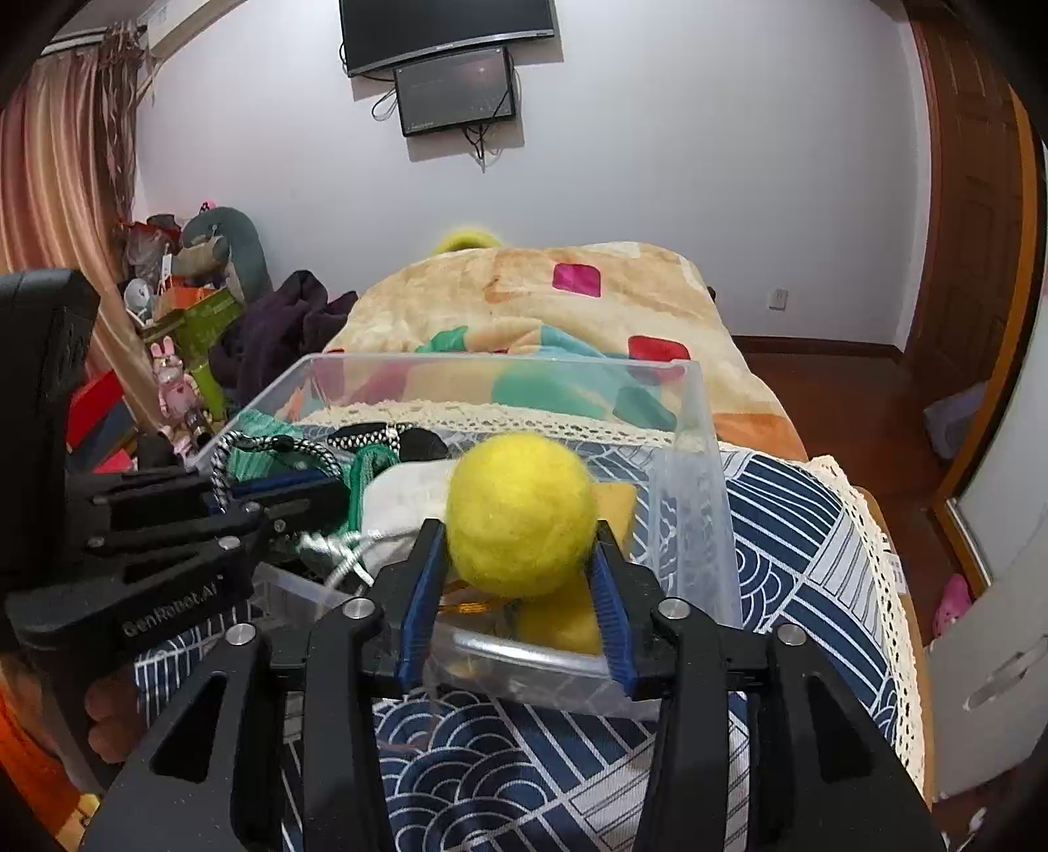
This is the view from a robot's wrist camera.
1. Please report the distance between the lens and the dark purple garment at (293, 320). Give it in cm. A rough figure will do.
64 centimeters
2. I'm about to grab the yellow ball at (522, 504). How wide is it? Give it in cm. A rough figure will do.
4 centimeters
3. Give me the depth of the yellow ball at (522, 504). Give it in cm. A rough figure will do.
10 centimeters
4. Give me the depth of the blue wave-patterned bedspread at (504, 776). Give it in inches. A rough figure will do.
4 inches
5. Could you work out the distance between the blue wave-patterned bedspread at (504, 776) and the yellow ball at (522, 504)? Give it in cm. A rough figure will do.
11 centimeters
